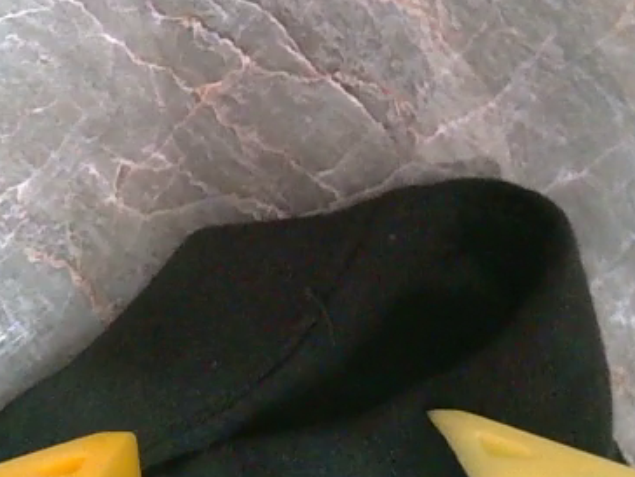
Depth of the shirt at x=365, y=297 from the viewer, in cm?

around 10.9 cm

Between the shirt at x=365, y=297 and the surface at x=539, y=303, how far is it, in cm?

around 2.7 cm

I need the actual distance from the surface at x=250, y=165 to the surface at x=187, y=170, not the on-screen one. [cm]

around 1.0 cm

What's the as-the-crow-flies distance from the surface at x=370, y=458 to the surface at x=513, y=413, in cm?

around 2.4 cm

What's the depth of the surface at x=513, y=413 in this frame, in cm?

around 11.0 cm

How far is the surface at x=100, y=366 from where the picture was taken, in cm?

around 11.3 cm

